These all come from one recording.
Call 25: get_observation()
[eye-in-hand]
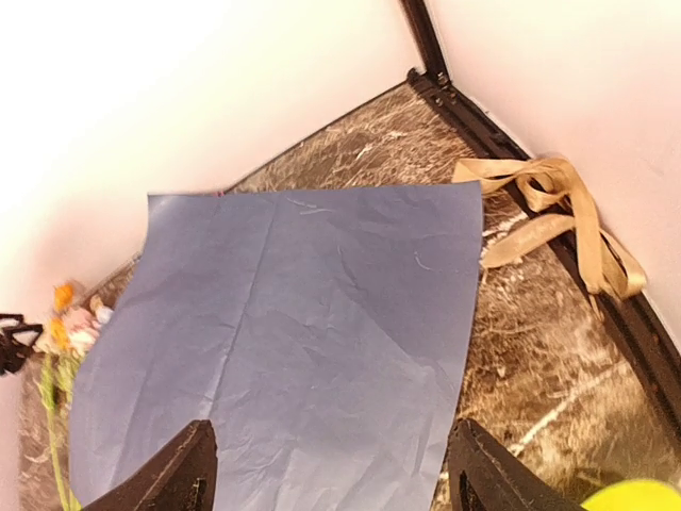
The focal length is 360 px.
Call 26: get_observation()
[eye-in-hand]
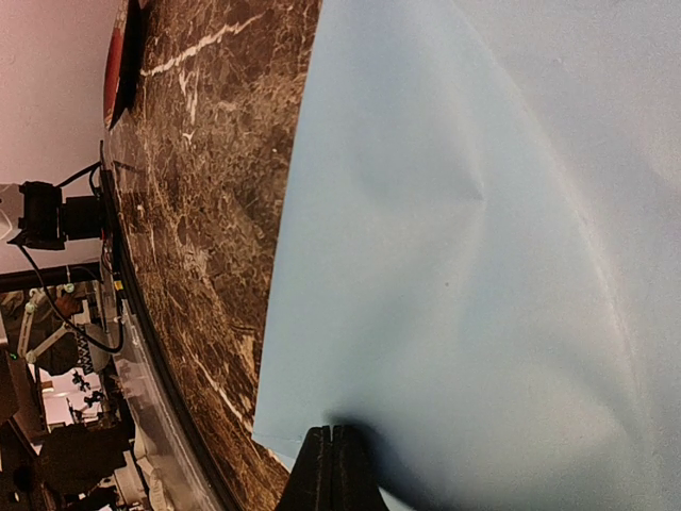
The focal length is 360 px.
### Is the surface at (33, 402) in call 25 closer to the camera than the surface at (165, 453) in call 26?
No

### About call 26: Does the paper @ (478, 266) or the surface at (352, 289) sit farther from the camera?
The surface at (352, 289)

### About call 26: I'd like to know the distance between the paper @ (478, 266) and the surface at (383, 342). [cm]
2.8 centimeters

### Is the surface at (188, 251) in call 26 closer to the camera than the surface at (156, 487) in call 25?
No

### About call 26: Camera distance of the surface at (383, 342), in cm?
7.6 centimeters

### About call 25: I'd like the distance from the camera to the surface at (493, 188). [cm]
35.7 centimeters

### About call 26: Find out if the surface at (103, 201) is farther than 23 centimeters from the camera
Yes

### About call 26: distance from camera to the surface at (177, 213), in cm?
19.0 centimeters

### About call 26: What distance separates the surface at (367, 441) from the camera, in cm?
8.5 centimeters

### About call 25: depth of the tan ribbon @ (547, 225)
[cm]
31.5 centimeters

